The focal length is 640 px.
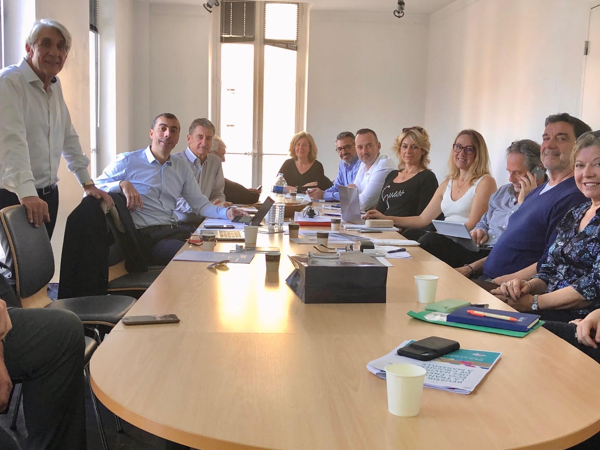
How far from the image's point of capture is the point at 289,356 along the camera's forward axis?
57.9 inches

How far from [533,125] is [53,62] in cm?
446

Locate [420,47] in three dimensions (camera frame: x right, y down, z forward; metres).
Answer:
(1.78, -2.61, 9.60)

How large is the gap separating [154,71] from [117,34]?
132 cm

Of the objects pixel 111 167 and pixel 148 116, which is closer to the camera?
pixel 111 167

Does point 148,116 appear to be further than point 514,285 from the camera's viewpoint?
Yes

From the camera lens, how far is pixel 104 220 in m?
3.21

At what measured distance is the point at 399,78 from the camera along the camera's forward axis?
9.62 meters

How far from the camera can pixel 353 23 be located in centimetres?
946

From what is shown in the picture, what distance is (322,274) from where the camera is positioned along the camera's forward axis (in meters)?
1.96

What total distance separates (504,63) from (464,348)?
6026 mm

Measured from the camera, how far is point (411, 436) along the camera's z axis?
3.50 ft

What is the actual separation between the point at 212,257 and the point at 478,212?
234 centimetres

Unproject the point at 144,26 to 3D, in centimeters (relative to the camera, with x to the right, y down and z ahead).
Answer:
(-222, -283, 929)

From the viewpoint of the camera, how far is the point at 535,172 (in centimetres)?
417

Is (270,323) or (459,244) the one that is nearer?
(270,323)

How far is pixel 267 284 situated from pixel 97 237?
128cm

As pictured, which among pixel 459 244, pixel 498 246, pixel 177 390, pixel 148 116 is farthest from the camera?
pixel 148 116

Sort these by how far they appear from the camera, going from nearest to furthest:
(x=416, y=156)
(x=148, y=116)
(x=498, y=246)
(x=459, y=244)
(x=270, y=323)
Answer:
(x=270, y=323) < (x=498, y=246) < (x=459, y=244) < (x=416, y=156) < (x=148, y=116)

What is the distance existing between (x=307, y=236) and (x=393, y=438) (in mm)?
2418

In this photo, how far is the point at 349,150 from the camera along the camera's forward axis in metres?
6.85

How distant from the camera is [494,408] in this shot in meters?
1.19

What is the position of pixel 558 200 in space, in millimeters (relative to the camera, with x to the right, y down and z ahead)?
(1228, -113, 3061)
